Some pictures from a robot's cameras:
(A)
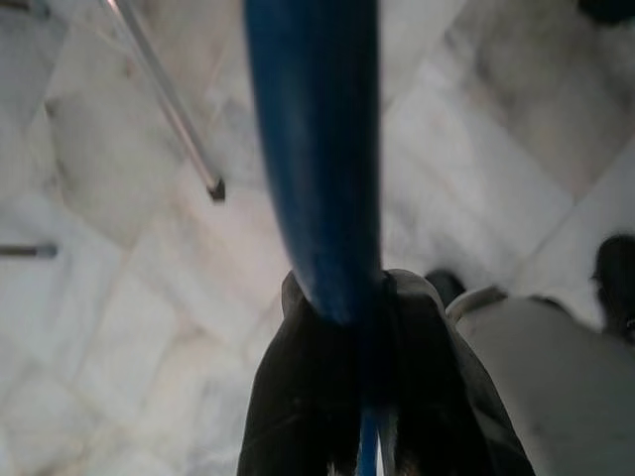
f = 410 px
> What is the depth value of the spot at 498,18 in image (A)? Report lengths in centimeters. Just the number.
60.4
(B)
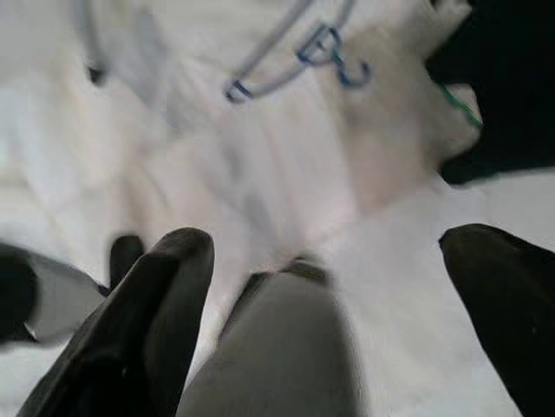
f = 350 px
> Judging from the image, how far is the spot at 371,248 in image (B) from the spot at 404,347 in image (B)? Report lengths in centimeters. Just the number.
19.3
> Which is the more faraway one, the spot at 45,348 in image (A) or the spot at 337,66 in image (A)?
spot at 45,348 in image (A)
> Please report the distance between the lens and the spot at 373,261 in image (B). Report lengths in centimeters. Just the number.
64.3
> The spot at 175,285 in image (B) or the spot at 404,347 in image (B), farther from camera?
spot at 404,347 in image (B)
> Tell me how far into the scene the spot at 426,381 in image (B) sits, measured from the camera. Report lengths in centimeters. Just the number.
63.1
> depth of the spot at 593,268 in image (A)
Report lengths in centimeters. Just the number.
58.5
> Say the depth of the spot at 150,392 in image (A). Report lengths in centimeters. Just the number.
74.8
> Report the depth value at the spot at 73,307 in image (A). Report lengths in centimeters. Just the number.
79.0
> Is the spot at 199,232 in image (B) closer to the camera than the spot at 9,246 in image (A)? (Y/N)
Y
